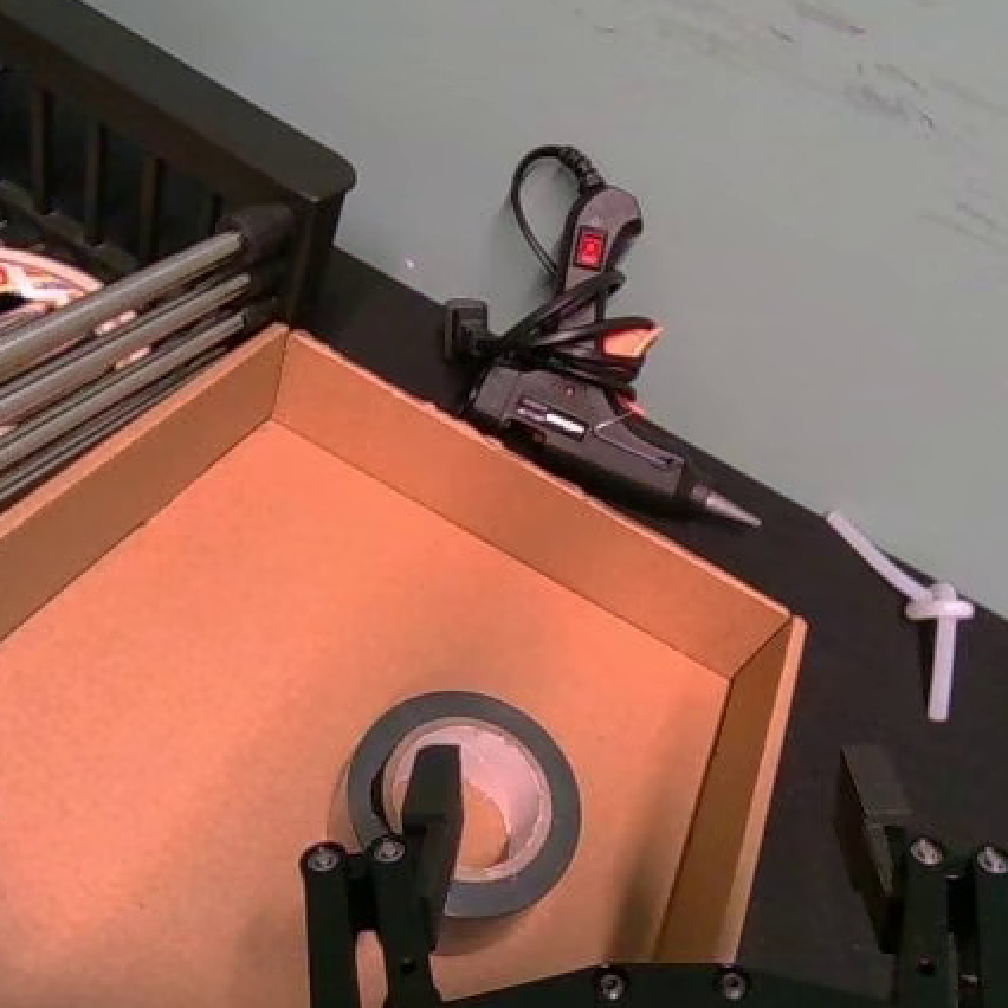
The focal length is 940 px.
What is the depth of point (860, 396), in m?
0.381
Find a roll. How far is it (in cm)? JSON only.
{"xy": [514, 763], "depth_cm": 25.1}
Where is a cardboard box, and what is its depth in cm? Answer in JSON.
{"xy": [117, 703], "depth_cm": 24.0}
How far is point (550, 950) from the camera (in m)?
0.240
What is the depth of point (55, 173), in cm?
32.5
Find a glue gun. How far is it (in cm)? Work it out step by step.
Pixel: (552, 391)
Endpoints: (464, 407), (658, 332)
Size in the image = sqrt((658 - 464)^2 + (407 - 332)^2) = 208 px
Actual size ≈ 8.1 cm
Depth = focal length * actual size / size in the image = 940 * 8.1 / 208 = 36.6 cm
